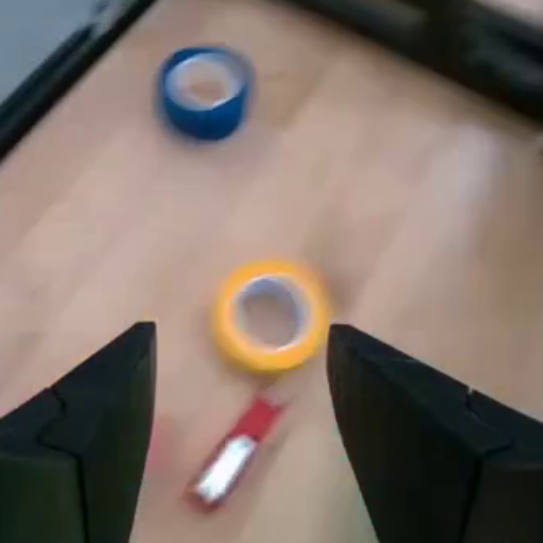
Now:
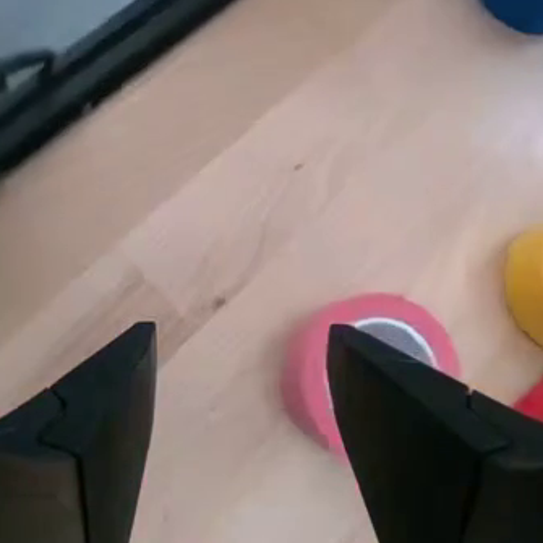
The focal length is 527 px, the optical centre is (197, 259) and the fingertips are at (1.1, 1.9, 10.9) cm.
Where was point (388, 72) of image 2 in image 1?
[106, 199]
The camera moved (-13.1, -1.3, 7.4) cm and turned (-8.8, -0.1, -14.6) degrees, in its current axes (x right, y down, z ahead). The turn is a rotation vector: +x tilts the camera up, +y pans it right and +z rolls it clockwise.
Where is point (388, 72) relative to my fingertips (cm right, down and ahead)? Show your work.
Match in image 1: (106, 199)
Lens distortion: small
With the camera's turn undone = (106, 199) rotated by (8.8, 0.1, 14.6) degrees = (133, 94)
Disparity in x = 133 - 388 = -255 px
Pixels from centre = 133 - 197 = -64 px
Depth = (focal length · move right - pixels from centre · move ahead) / disparity = (527 · (-13.1) - (-64) · 7.4) / (-255) = (-6903.7 - (-473.6)) / (-255) = -6430.1 / (-255) = 25.2 cm
Right of the camera = (x - centre x) · depth / focal length = (388 - 197) · 25.2 / 527 = 9.1 cm
Down from the camera = (y - centre y) · depth / focal length = (72 - 259) · 25.2 / 527 = -8.9 cm
Offset = (right, down, depth) - fingertips = (9.1, -8.9, 25.2) - (1.1, 1.9, 10.9) = (8.0, -10.8, 14.3) cm
Is that point where the fingertips would close? no
